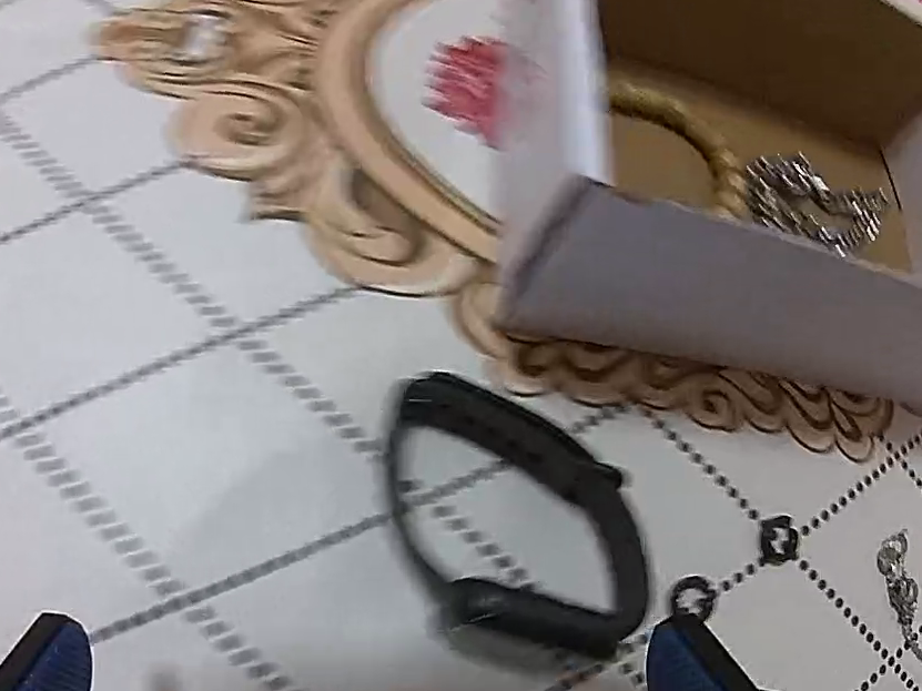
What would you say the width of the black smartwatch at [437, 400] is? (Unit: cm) My estimate is 6.3 cm.
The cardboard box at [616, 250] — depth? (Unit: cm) About 12.6 cm.
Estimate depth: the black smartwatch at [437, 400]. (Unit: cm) Roughly 16.2 cm.
